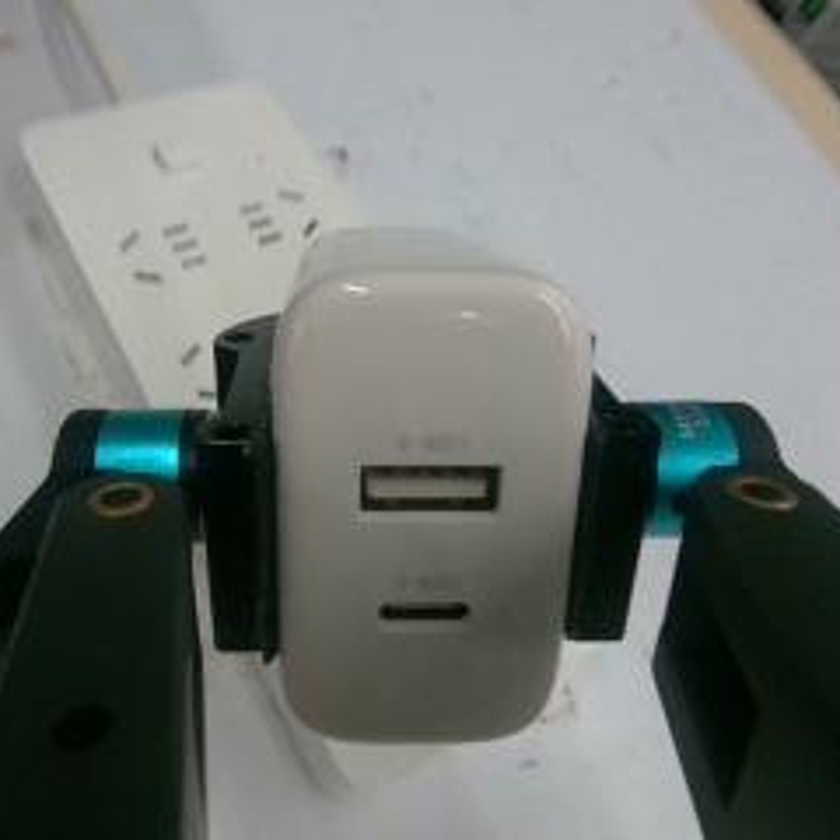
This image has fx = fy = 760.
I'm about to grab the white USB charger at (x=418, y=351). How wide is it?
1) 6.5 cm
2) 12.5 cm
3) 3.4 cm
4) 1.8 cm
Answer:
3
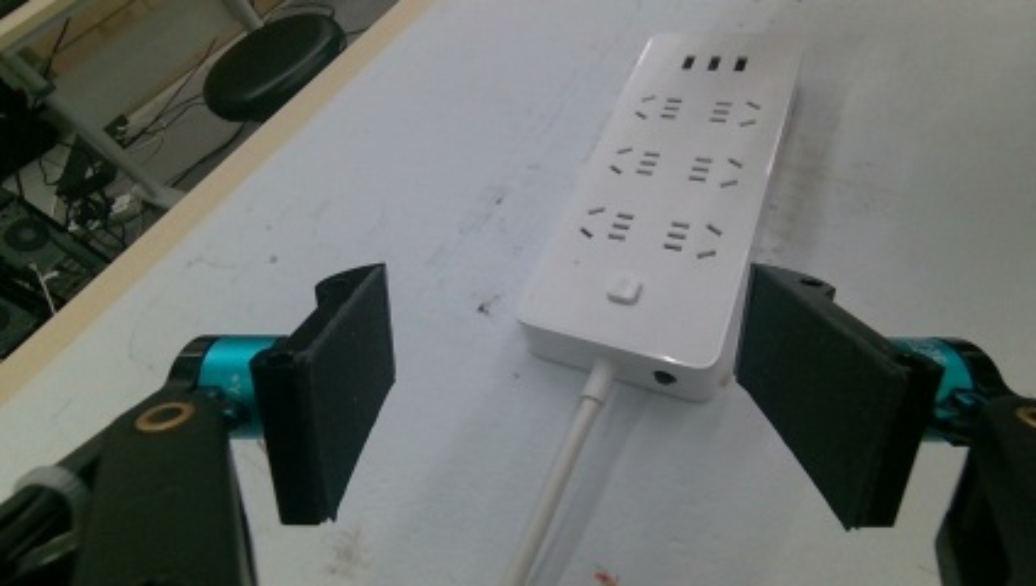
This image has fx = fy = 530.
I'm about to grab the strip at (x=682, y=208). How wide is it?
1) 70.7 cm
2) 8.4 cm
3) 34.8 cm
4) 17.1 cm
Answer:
2
